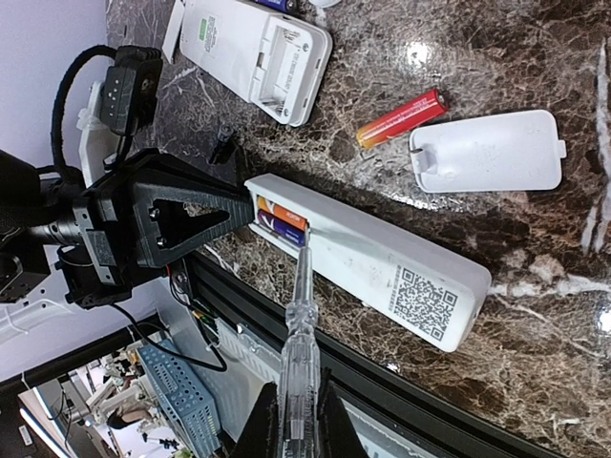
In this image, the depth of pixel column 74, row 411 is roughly 63.5cm.
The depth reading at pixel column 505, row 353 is 12.1cm.
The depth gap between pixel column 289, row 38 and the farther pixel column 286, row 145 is 4.6cm.
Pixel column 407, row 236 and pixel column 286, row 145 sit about 9.2cm from each other.
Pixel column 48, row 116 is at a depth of 43.8cm.
